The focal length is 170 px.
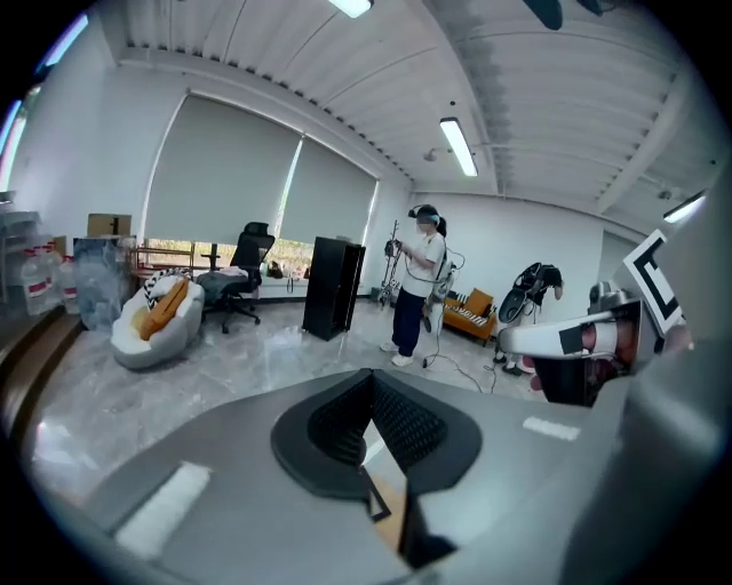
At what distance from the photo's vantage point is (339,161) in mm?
2723

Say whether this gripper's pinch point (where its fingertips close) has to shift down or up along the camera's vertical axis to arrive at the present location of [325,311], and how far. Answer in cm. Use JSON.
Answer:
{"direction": "down", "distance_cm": 20.0}

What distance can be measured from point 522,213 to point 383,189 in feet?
9.780

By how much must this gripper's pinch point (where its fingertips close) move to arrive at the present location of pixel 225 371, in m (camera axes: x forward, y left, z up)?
(0.892, 1.099, -0.581)

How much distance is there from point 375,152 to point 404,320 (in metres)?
3.190

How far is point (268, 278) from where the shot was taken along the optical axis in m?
2.332

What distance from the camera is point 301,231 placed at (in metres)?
2.703

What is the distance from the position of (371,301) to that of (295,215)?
2.439 meters

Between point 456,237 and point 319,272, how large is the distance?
317.8 centimetres

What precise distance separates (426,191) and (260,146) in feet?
11.642

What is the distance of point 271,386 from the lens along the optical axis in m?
1.048

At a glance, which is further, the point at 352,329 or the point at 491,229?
the point at 491,229

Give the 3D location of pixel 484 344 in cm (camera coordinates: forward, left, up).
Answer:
(262.8, -200.3, -99.1)

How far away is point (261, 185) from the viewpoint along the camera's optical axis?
2011 millimetres

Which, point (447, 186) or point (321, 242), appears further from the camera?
point (447, 186)

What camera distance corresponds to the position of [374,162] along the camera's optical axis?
2.998 metres

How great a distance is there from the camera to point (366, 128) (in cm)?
222.8

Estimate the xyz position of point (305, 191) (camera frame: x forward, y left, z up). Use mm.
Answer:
(2523, 1058, 1601)

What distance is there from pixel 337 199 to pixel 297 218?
0.886m

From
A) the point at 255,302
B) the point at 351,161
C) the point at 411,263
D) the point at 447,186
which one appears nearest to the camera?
the point at 411,263

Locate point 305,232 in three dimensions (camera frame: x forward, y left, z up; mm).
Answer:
(2766, 1098, 956)

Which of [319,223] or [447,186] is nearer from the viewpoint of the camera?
[319,223]

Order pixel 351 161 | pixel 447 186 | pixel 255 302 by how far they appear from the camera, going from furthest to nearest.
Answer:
pixel 447 186, pixel 351 161, pixel 255 302

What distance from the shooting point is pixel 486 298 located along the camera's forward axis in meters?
3.051

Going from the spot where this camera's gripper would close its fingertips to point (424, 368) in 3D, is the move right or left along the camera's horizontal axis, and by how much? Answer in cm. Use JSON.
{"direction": "right", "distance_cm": 59.6}

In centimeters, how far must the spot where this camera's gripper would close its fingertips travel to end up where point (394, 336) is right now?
195.6

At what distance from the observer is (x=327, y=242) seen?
173.6 centimetres
